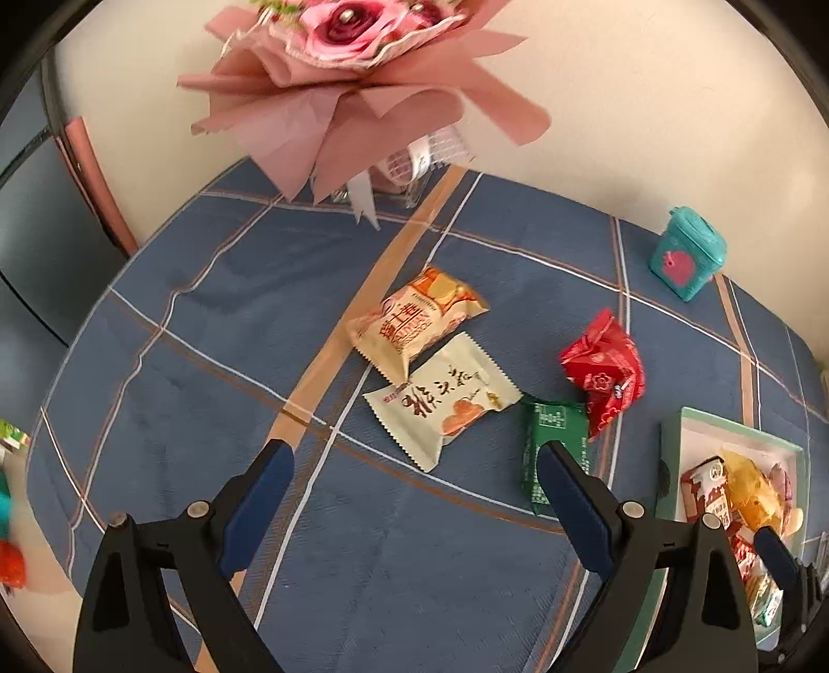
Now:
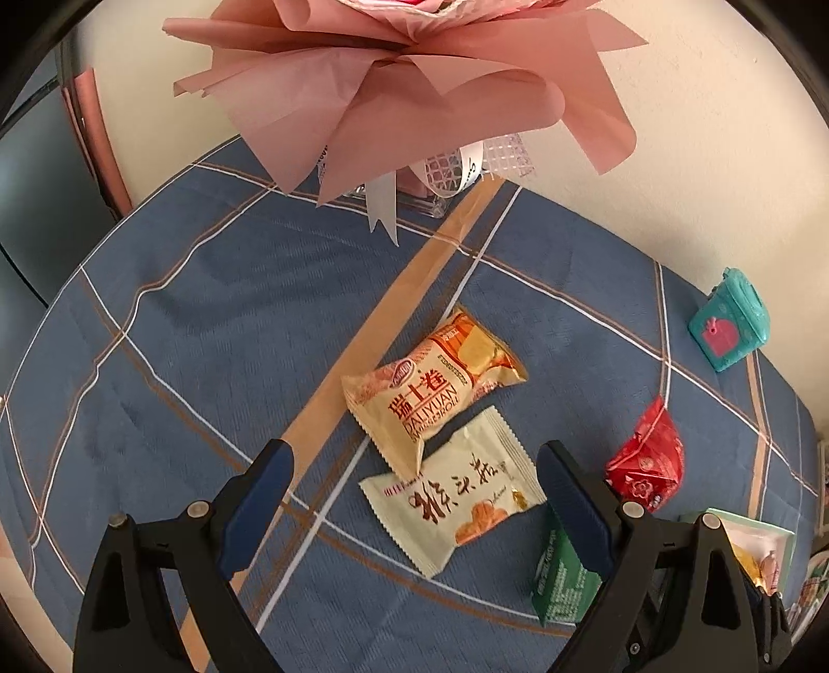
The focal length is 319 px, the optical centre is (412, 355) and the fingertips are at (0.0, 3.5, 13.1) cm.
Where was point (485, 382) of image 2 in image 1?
[456, 315]
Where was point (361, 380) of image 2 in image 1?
[359, 319]
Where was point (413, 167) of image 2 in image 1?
[380, 168]
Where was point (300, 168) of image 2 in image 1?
[298, 179]
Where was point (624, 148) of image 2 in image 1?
[541, 124]
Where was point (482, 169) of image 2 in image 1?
[431, 160]
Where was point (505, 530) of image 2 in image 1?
[486, 426]
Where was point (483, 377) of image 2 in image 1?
[452, 309]
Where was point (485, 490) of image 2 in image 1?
[463, 390]
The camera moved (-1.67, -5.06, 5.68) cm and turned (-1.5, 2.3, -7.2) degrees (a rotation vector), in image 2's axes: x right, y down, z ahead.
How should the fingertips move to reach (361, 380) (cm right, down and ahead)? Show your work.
Match in image 1: (359, 319)
Lens distortion: small
Without the rotation = (359, 319) rotated by (1.5, -2.3, 7.2) degrees = (351, 303)
Disparity in y = 303 - 380 = -77 px
Pixels from centre = 303 - 355 = -52 px
Depth = (focal length * move down - pixels from centre * move ahead) / disparity = (319 * (-5.06) - (-52) * 5.68) / (-77) = (-1614.14 - (-295.36)) / (-77) = -1318.78 / (-77) = 17.1 cm
Right of the camera = (x - centre x) * depth / focal length = (361 - 412) * 17.1 / 319 = -2.7 cm
Down from the camera = (y - centre y) * depth / focal length = (380 - 355) * 17.1 / 319 = 1.3 cm
Offset = (right, down, depth) - fingertips = (-2.7, 1.3, 17.1) - (0.0, 3.5, 13.1) = (-2.7, -2.2, 4.0) cm
Between the fingers? no
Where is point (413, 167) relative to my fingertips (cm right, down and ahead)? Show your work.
Match in image 1: (380, 168)
Lens distortion: too large to triangulate
Depth ~ 16.7 cm
Right of the camera ~ 0.1 cm
Down from the camera ~ -11.3 cm
Offset = (right, down, depth) - fingertips = (0.1, -11.3, 16.7) - (0.0, 3.5, 13.1) = (0.1, -14.8, 3.6) cm
Between the fingers? no
